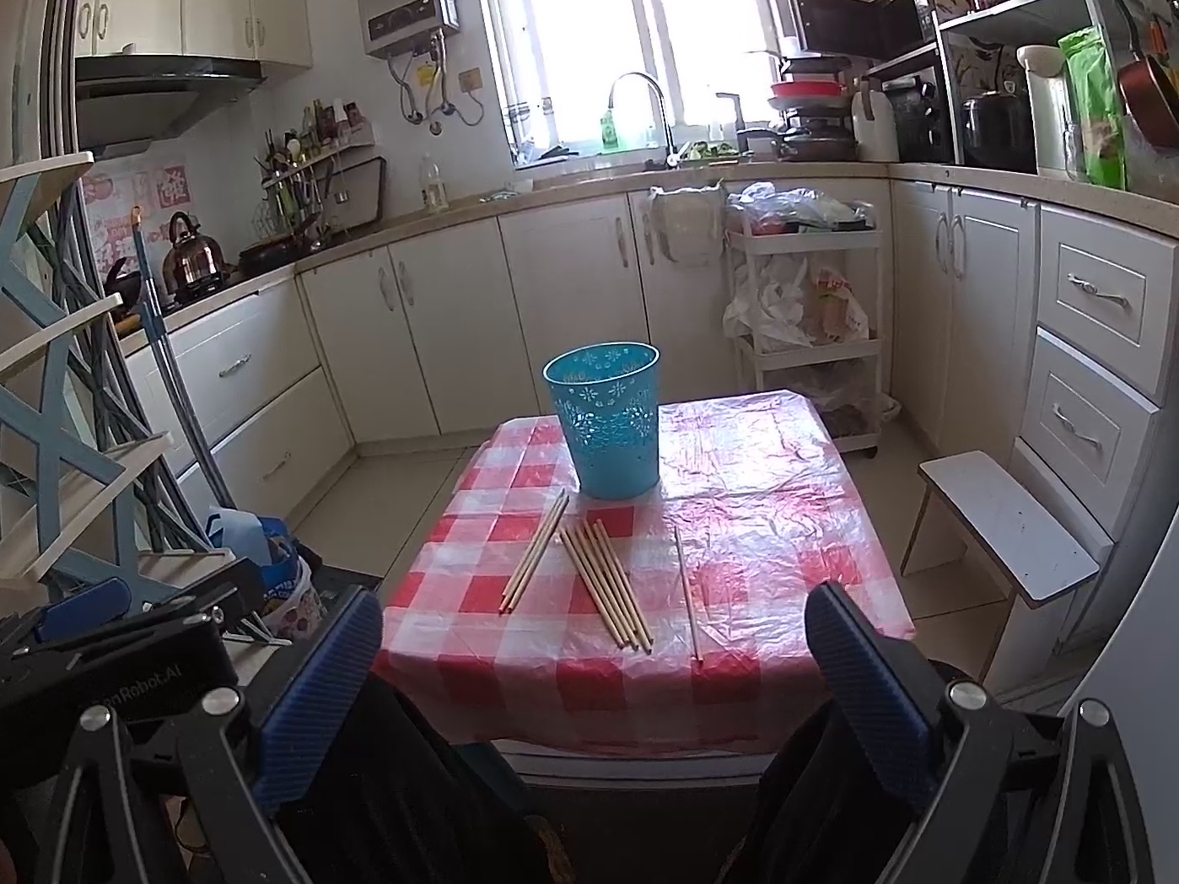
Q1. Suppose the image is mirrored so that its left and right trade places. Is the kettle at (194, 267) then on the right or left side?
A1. Right.

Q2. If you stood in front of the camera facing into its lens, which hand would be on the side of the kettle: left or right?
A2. Right.

